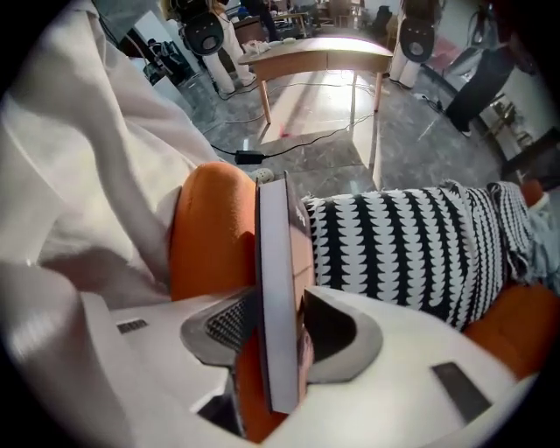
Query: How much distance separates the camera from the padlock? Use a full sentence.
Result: No padlock in view, so I can't say.
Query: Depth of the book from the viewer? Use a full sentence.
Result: Looking through the camera, the book is about 9.9 cm away.
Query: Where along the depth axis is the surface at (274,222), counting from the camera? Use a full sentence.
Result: Relative to the camera, the surface at (274,222) sits at a depth of 10.4 cm.
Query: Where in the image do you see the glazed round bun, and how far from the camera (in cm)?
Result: I can't see the glazed round bun here.
